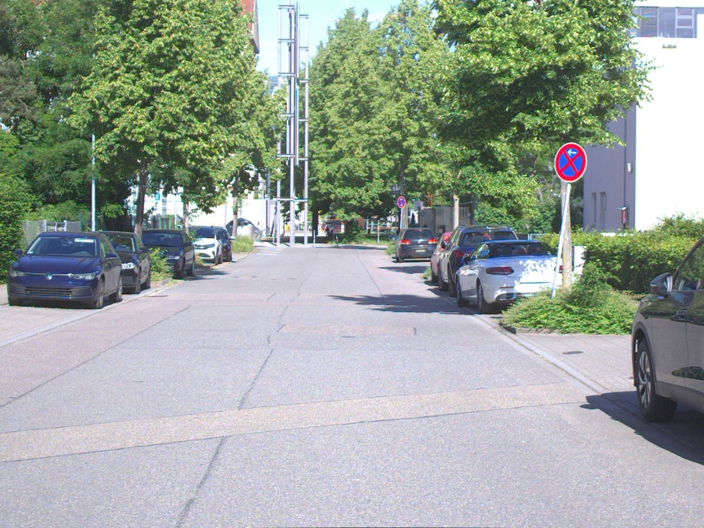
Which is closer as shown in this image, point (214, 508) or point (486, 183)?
point (214, 508)

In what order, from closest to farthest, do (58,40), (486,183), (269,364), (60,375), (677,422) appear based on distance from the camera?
1. (677,422)
2. (60,375)
3. (269,364)
4. (486,183)
5. (58,40)

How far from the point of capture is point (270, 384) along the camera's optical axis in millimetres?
15227

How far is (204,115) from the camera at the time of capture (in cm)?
3857

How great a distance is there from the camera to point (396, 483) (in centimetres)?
937

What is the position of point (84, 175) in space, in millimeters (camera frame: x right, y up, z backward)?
(-9049, 2967, -51107)

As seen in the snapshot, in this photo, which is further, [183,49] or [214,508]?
[183,49]

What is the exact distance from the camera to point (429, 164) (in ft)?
256

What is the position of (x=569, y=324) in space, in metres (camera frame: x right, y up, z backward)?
(3.25, -0.91, -22.47)

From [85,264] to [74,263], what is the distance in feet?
1.08

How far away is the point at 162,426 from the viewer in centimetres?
1194

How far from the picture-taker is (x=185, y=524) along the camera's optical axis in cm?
806

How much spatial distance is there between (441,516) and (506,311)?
2091cm

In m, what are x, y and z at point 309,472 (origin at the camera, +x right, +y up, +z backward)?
(-0.27, -1.33, -9.68)

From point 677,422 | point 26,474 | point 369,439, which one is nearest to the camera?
point 26,474

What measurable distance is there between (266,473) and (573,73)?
15.6 meters

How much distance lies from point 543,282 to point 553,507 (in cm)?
1906

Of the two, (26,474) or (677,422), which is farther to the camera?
(677,422)

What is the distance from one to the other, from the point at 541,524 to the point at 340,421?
4162mm

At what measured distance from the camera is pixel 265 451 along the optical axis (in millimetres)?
10605

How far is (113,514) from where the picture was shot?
327 inches

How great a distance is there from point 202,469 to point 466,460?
1.83m

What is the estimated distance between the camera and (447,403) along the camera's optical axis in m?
13.7
